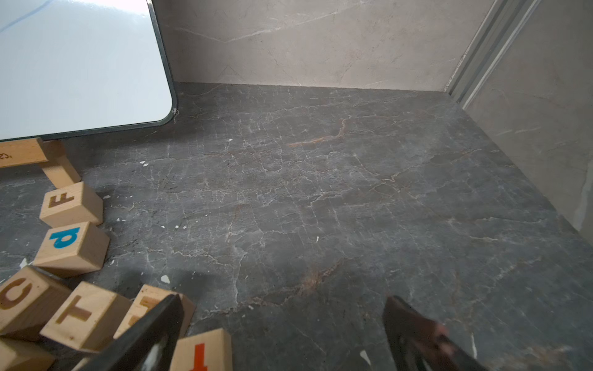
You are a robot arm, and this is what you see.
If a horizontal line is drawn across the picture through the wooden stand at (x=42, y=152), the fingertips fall below it.
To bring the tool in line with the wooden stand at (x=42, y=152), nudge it left.
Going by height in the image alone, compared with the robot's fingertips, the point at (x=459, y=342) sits lower.
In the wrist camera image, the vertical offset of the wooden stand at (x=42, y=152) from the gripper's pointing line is 30 millimeters up.
